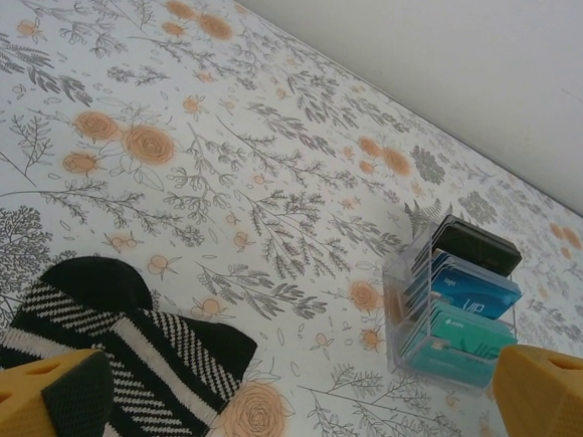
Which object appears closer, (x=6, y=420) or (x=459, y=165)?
(x=6, y=420)

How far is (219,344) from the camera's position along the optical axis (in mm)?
252

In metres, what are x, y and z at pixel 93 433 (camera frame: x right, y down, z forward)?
(-0.044, 0.048, 0.088)

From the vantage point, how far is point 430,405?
12.80 inches

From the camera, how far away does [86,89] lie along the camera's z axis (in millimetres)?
321

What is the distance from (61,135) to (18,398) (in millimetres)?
269

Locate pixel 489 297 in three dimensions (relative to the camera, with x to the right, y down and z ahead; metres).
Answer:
(0.172, 0.069, 0.341)

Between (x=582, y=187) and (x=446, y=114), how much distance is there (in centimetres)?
31.6

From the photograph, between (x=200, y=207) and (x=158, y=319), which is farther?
(x=200, y=207)

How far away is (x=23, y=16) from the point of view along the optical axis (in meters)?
0.328

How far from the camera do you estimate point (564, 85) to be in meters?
0.579

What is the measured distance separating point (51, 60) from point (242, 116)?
0.545ft

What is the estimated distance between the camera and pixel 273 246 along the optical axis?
331mm

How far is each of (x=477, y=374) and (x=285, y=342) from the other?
0.582 ft

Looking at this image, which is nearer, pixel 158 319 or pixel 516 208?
pixel 158 319

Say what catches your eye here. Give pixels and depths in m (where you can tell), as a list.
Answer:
- striped sock [126, 342]: 0.222 m
- clear rack [456, 315]

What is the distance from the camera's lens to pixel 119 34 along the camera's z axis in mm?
370

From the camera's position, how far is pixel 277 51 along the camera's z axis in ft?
1.585
